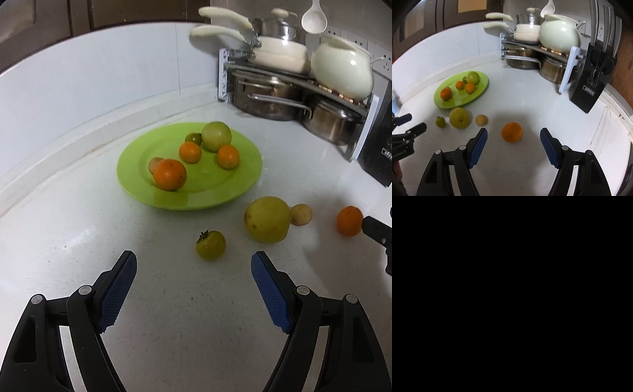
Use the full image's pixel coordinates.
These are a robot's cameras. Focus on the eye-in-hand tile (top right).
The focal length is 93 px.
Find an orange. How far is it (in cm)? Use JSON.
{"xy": [512, 132], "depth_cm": 16.2}
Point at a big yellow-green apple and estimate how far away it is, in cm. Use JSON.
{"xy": [459, 118], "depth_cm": 17.2}
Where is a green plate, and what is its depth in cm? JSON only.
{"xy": [481, 92], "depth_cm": 26.5}
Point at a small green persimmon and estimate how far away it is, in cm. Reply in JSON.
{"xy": [440, 122], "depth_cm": 17.8}
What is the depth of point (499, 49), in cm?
48.6
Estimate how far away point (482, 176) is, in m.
0.125
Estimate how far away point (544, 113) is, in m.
0.239
